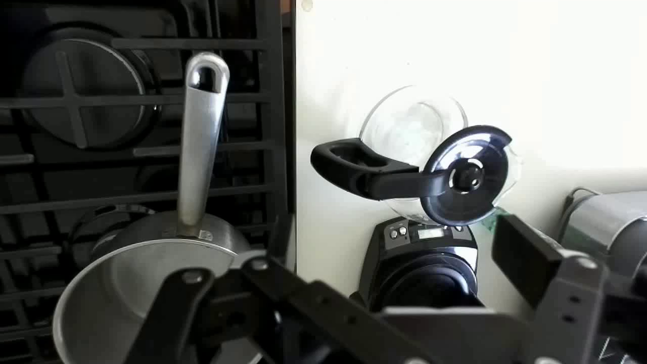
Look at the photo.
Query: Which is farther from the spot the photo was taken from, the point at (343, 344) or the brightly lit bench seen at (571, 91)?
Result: The brightly lit bench seen at (571, 91)
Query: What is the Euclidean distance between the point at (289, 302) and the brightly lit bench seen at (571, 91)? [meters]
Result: 0.565m
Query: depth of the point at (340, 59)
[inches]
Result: 16.5in
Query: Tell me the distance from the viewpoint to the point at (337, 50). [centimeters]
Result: 41.5cm
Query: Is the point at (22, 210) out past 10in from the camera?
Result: Yes
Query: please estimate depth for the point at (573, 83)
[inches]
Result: 19.9in
